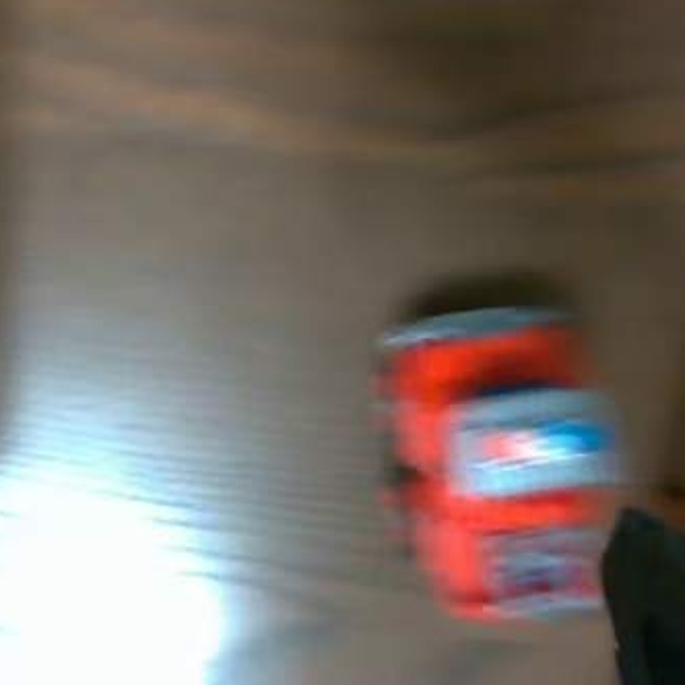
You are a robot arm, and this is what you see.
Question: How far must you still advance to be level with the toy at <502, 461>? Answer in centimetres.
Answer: 9 centimetres

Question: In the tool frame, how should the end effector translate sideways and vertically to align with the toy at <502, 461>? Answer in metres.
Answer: Right 0.06 metres, down 0.05 metres

